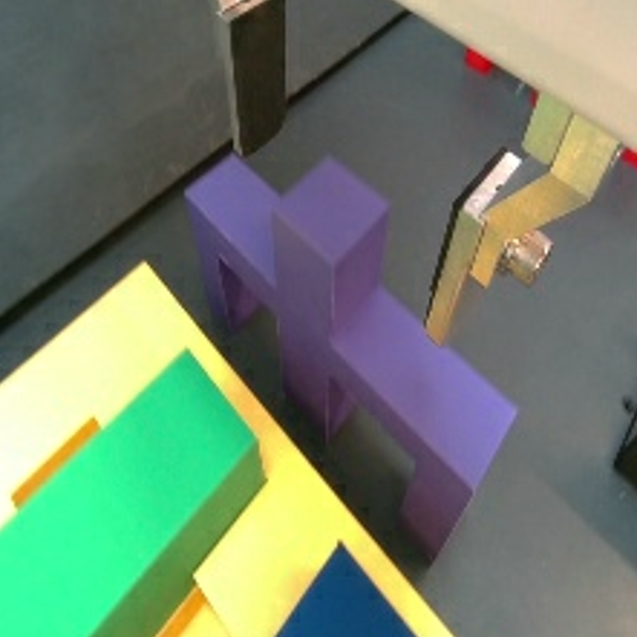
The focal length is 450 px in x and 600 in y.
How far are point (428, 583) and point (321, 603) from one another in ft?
0.316

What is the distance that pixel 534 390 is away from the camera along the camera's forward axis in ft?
0.789

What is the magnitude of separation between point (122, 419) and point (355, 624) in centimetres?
8.3

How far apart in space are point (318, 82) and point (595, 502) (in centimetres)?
29.3

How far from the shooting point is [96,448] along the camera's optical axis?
0.137 m

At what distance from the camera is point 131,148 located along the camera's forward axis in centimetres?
28.0

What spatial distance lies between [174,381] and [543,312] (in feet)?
0.701

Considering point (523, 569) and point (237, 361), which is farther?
point (237, 361)

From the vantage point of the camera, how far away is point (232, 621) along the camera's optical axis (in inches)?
5.53

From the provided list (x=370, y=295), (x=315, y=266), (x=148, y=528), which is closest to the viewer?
(x=148, y=528)

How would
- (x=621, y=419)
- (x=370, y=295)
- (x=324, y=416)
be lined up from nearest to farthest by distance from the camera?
(x=370, y=295), (x=324, y=416), (x=621, y=419)

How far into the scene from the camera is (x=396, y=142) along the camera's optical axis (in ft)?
1.095

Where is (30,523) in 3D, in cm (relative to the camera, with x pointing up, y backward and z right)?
(-4.3, -12.7, -8.1)

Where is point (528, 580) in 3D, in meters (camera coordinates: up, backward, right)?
(-0.086, -0.198, 0.091)

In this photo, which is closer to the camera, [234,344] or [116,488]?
[116,488]

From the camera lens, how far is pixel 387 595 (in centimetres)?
14.4

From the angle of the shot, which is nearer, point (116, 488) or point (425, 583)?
point (116, 488)

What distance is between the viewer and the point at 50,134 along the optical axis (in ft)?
0.838

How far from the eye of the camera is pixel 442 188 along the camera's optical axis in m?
0.312

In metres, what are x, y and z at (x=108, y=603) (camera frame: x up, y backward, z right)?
(-0.056, -0.118, -0.055)

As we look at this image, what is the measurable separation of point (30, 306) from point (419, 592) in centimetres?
24.2

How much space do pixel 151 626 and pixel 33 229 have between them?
0.191 m

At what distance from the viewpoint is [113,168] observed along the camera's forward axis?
275 mm
